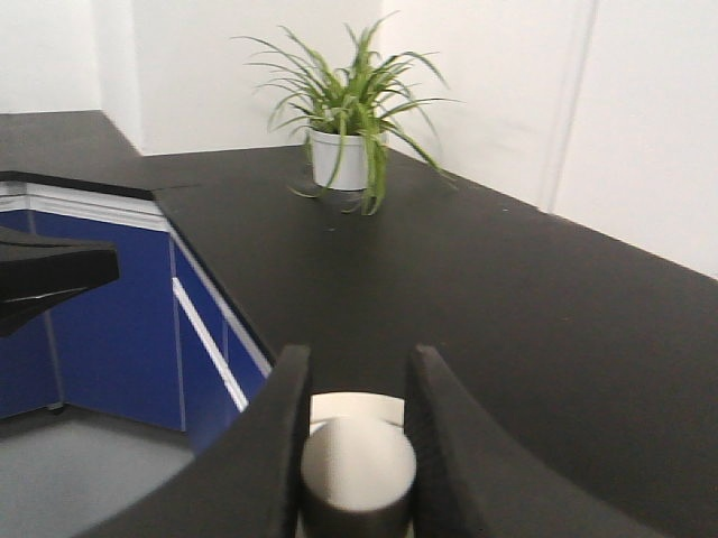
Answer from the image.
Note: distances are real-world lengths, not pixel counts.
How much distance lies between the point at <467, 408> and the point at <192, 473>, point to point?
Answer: About 4 centimeters
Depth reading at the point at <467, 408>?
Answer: About 9 centimeters
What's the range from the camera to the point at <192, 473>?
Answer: About 7 centimeters
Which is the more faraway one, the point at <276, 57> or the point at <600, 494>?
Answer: The point at <276, 57>
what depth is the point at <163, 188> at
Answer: About 119 centimeters
